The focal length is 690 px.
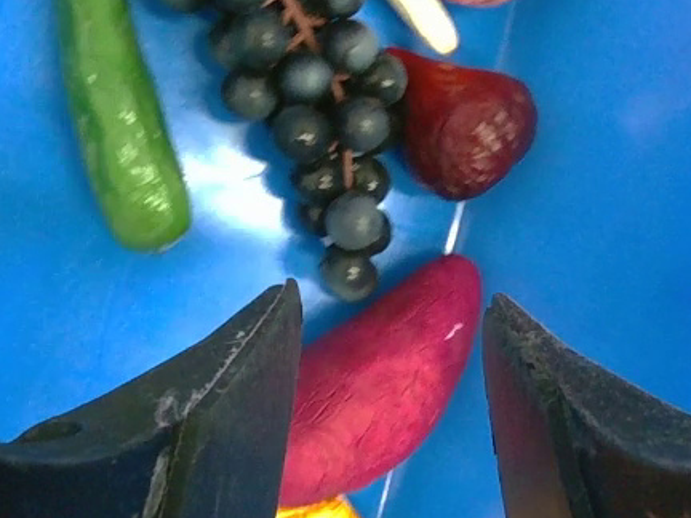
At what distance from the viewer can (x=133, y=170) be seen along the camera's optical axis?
8.20 inches

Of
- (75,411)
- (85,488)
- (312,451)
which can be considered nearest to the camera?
(85,488)

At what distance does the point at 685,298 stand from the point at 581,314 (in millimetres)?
37

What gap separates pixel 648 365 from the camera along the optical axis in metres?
0.185

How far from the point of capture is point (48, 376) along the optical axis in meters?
0.234

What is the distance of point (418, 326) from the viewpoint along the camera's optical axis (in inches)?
9.26

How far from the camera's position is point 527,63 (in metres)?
0.254

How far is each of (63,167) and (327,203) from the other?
0.279 ft

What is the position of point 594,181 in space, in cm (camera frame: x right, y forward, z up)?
(8.0, 21.6, 2.5)

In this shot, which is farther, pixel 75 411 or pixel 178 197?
pixel 178 197

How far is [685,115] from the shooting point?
188 millimetres

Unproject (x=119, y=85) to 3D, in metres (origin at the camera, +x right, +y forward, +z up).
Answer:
(-0.066, 0.205, 0.051)

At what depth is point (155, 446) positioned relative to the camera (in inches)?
2.85

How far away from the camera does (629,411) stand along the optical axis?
0.267ft

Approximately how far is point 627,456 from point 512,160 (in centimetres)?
17.9

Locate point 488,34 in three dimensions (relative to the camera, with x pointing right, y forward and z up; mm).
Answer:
(57, 265, 89)

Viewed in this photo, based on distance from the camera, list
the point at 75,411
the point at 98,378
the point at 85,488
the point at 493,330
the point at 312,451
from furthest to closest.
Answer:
the point at 98,378 → the point at 312,451 → the point at 493,330 → the point at 75,411 → the point at 85,488

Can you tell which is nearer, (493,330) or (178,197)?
(493,330)

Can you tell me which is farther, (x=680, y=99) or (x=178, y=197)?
(x=178, y=197)

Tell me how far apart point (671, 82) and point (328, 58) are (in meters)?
0.104

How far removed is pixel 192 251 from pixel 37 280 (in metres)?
0.049

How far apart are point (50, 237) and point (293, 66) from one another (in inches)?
3.78

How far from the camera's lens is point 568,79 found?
0.766 ft
